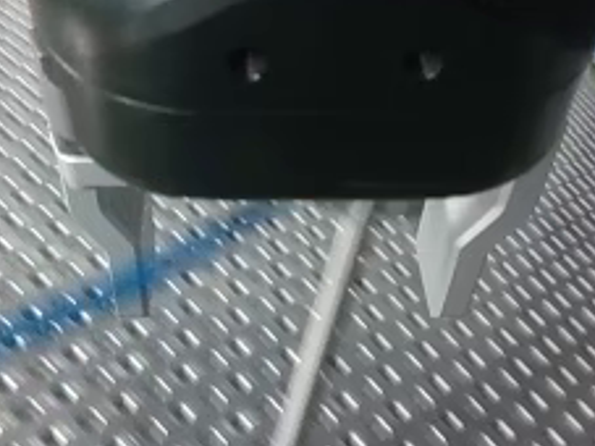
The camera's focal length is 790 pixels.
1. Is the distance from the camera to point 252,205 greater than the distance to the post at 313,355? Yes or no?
Yes
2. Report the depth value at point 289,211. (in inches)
Approx. 16.1 in
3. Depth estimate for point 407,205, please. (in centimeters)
Approx. 44.7 cm
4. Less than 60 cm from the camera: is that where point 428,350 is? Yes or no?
Yes
